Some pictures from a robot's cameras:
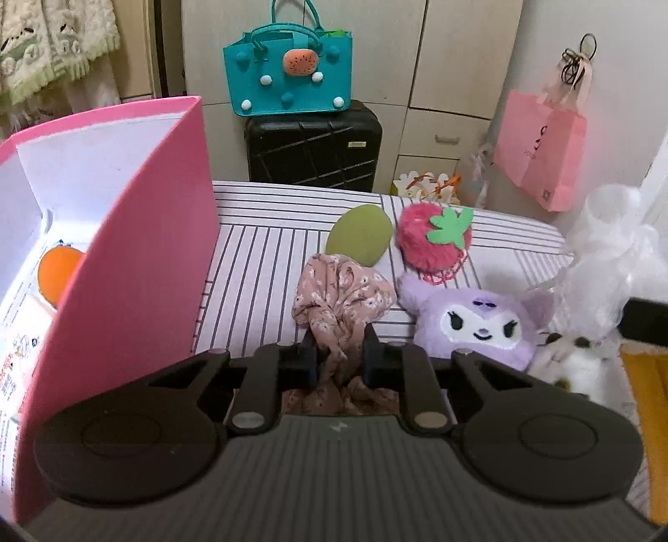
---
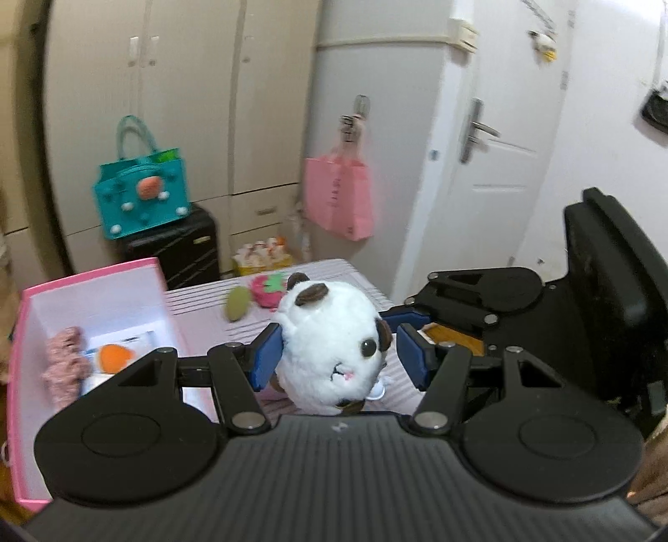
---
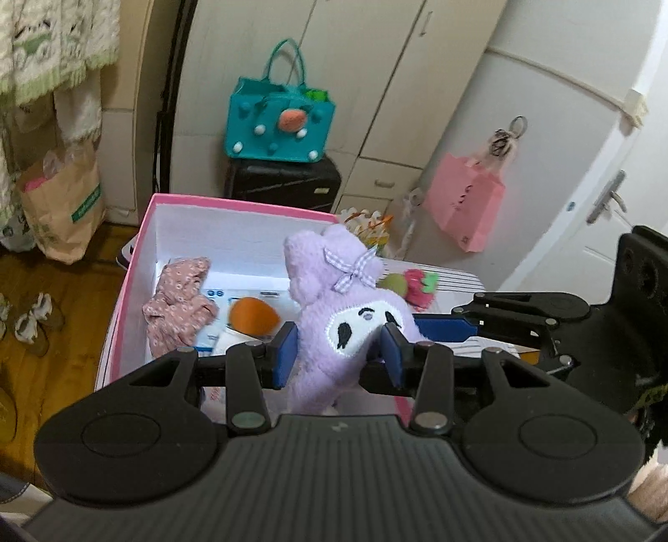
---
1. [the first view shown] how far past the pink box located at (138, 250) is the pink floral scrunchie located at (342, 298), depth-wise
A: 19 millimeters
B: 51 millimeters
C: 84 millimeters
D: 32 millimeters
B: 51 millimeters
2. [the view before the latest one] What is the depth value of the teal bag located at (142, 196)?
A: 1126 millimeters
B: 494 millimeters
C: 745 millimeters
C: 745 millimeters
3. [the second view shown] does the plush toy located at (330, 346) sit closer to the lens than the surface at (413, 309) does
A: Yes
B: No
A: Yes
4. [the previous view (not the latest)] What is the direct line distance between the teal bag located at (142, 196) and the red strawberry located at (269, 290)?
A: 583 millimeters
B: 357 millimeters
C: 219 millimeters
A: 583 millimeters
